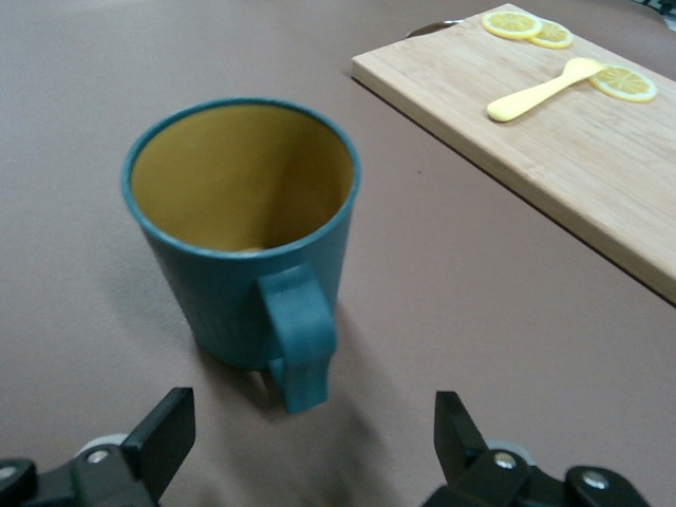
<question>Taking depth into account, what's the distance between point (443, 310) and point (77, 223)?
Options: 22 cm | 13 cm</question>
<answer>22 cm</answer>
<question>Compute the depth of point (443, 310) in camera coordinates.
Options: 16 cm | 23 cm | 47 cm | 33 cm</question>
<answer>23 cm</answer>
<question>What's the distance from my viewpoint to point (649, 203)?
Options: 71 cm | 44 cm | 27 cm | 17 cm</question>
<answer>27 cm</answer>
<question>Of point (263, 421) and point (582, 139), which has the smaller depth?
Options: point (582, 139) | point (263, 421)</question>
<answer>point (263, 421)</answer>
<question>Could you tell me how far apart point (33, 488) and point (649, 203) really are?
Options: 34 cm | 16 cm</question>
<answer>34 cm</answer>
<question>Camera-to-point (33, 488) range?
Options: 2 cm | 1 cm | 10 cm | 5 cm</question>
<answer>10 cm</answer>
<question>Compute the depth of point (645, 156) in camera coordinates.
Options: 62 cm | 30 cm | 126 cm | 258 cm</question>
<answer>30 cm</answer>
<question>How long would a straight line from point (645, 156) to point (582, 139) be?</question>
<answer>5 cm</answer>
